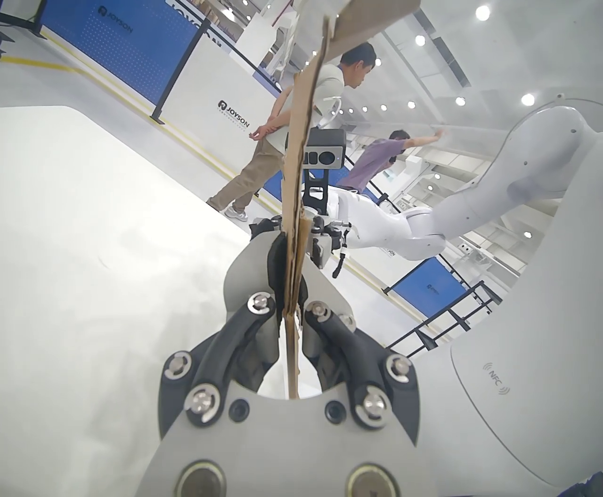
Operator: Relative to the camera, is pixel x=384, y=124 farther off than pixel x=496, y=273? True or false?
Robot: True
Operator: Which one's nearer, pixel x=505, y=279 or pixel x=393, y=79? Answer in a sentence.
Robot: It's pixel x=505, y=279.
Operator: How far does the camera sit from pixel x=126, y=311? Answer in a sentence.
Robot: Pixel x=126, y=311 sits about 0.8 ft away.
